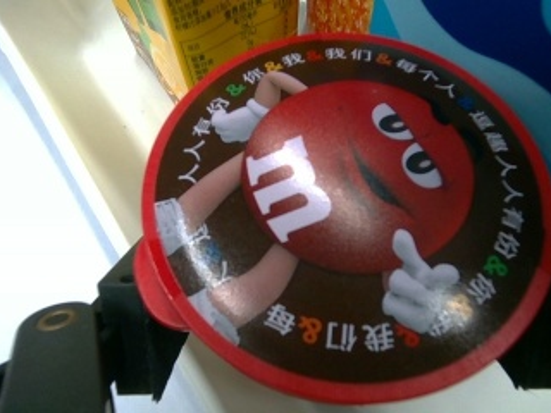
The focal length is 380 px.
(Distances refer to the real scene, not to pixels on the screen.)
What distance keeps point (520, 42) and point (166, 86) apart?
0.413 feet

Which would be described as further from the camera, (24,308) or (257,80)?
(24,308)

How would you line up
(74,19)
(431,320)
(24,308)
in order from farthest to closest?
(74,19) > (24,308) > (431,320)

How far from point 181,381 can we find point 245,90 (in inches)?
4.14

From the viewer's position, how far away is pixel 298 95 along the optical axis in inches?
2.21

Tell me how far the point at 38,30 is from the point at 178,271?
15.2 centimetres

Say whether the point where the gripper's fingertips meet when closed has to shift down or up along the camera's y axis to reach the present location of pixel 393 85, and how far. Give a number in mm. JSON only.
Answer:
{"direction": "up", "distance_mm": 25}

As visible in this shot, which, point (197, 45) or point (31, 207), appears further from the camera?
point (31, 207)

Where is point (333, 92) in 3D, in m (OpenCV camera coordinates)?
(0.009, -0.017, 0.056)

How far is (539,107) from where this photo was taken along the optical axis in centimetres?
7.0

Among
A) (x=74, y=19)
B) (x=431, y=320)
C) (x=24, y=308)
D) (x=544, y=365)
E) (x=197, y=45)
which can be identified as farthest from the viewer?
(x=74, y=19)

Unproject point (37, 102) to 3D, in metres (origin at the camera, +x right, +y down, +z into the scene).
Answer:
(-0.084, -0.037, 0.136)

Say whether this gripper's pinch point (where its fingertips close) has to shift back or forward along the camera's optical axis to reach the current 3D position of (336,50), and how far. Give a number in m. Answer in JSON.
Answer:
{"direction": "back", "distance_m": 0.051}

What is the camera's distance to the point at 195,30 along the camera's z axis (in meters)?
0.100

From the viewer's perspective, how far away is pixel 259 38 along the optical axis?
4.54 inches

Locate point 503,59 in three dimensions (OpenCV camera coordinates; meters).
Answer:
(0.043, -0.028, 0.068)

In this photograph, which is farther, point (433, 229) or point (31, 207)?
point (31, 207)

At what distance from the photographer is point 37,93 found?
0.135 metres

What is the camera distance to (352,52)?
0.060 m

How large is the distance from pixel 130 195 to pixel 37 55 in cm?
6.4

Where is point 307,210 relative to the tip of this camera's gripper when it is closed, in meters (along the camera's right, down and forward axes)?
(-0.010, -0.006, -0.063)

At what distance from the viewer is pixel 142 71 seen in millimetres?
165

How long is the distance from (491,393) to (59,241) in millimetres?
167

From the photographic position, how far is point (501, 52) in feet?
0.223

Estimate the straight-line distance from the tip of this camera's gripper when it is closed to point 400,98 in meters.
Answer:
0.061

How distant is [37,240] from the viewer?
0.145m

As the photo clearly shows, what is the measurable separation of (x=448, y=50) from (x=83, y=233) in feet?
0.447
